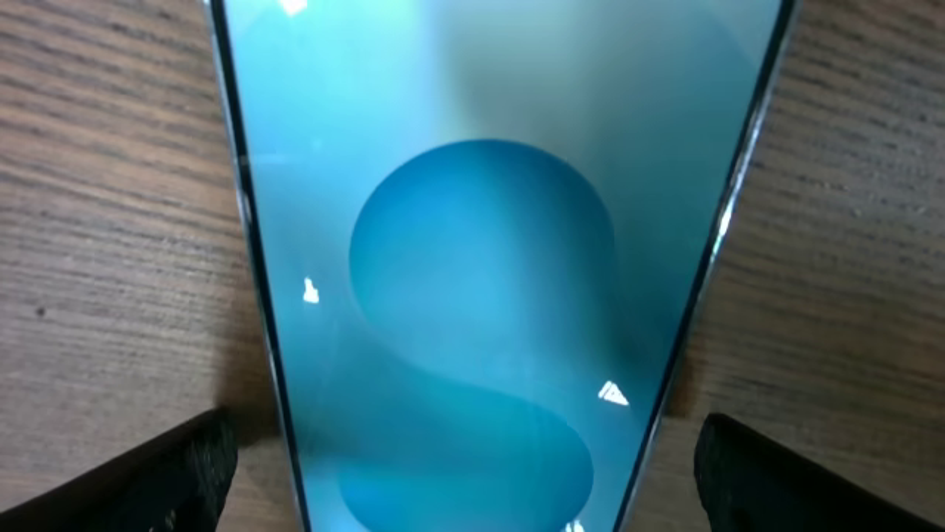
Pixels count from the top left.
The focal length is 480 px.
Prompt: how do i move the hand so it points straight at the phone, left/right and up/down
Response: right: 0 cm and up: 6 cm

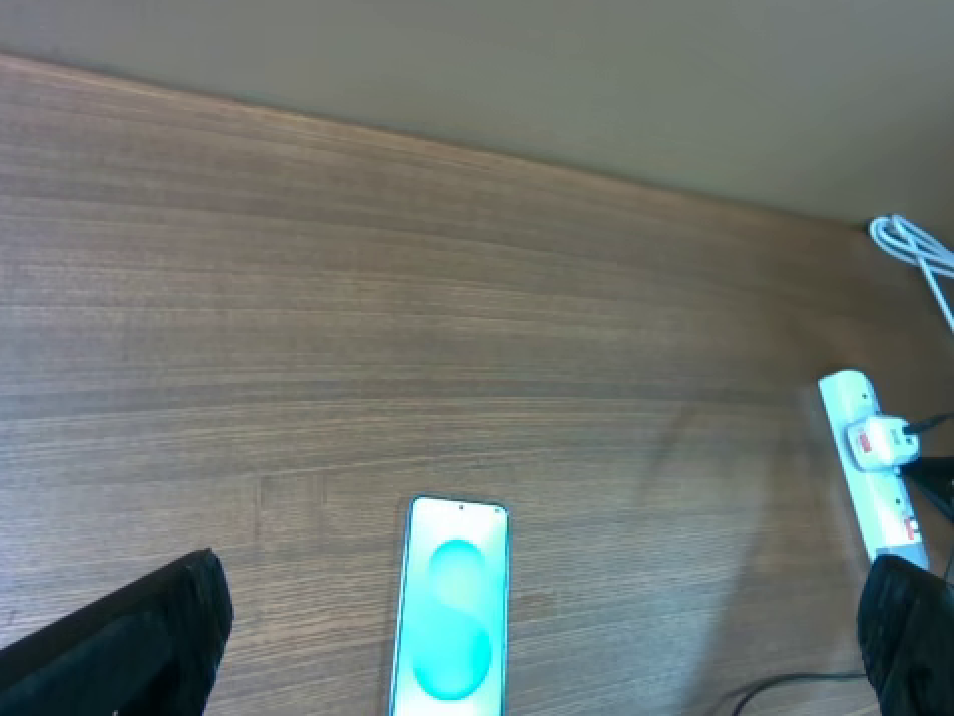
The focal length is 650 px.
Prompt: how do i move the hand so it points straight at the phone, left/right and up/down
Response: left: 6 cm and down: 25 cm

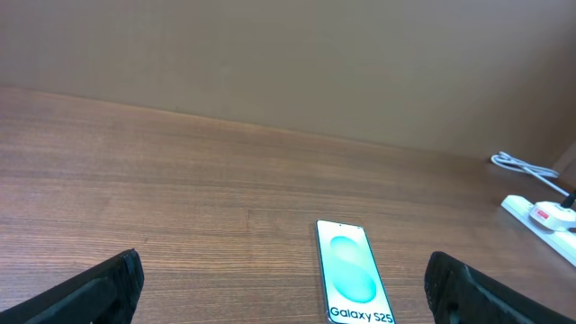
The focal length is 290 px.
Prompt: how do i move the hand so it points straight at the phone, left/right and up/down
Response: right: 7 cm and down: 19 cm

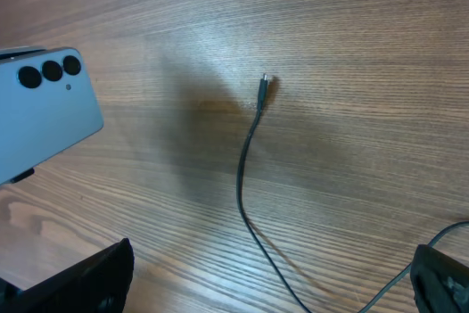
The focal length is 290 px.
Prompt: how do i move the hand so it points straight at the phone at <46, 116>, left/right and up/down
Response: left: 16 cm and up: 1 cm

